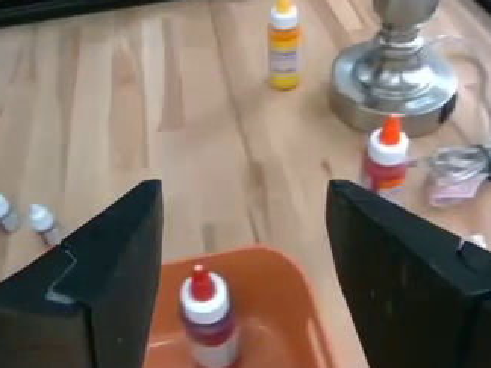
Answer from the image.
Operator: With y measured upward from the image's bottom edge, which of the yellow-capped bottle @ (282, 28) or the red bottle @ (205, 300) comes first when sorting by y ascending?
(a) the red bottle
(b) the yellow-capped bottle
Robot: (a)
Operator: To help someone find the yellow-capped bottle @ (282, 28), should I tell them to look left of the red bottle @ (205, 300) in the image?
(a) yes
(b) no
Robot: (b)
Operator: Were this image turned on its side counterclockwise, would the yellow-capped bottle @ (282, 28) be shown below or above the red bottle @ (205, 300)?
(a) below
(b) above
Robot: (b)
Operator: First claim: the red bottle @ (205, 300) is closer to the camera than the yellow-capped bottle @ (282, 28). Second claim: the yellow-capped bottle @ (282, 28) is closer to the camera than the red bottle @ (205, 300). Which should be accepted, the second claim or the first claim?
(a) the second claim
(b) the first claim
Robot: (b)
